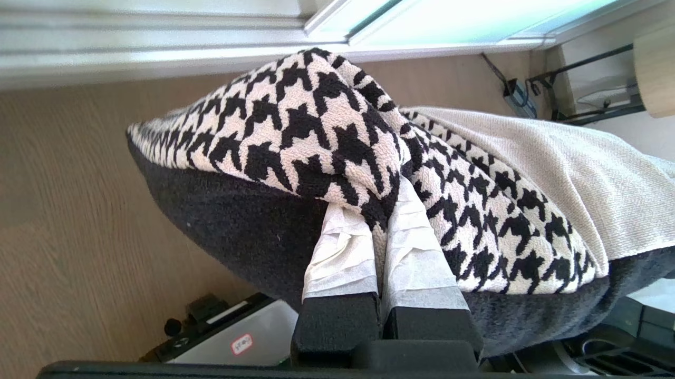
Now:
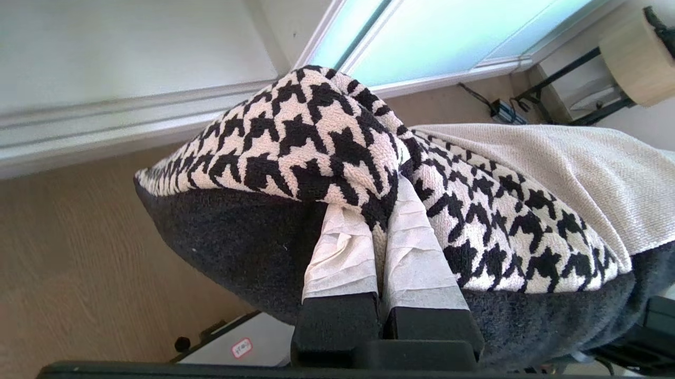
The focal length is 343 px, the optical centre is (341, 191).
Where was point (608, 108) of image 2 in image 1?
[615, 109]
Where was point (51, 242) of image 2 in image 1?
[11, 184]
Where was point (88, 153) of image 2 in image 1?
[62, 80]
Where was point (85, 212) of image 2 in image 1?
[55, 152]
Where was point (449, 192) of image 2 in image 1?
moved
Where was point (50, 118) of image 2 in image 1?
[7, 23]
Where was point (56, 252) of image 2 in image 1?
[18, 197]
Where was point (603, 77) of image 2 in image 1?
[620, 75]
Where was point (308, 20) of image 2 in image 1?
out of view
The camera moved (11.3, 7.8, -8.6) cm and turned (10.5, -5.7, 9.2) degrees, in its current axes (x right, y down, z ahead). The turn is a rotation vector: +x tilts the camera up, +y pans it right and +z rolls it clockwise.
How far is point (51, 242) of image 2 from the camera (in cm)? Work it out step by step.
Match in image 1: (11, 184)
Lens distortion: too large to triangulate
Depth ≈ 70.4 cm
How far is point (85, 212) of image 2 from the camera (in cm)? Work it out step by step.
Match in image 1: (55, 152)
Lens distortion: too large to triangulate
Depth ≈ 75.3 cm
